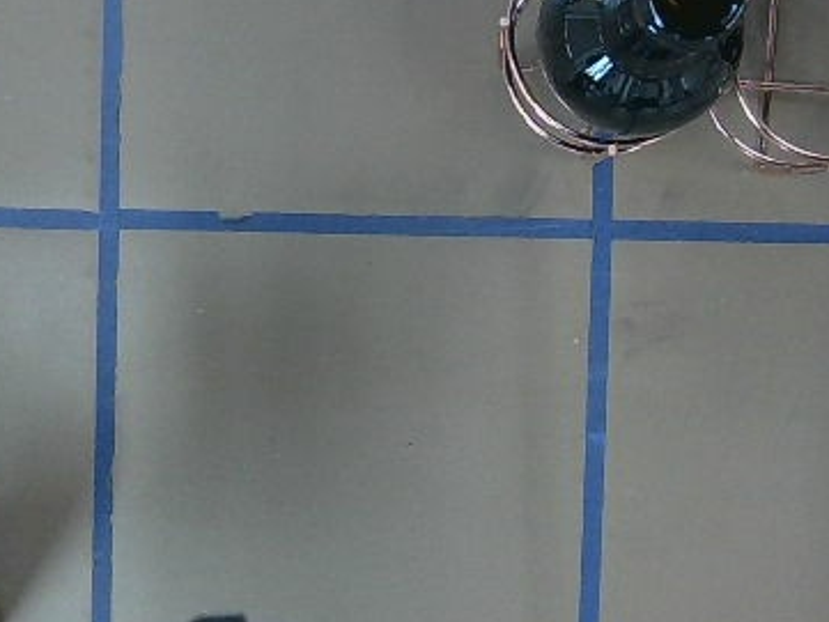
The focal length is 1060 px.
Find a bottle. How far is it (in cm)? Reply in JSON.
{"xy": [644, 8], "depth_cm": 27.2}
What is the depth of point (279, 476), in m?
0.531
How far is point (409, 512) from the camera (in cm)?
53.1
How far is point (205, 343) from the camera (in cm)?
52.9
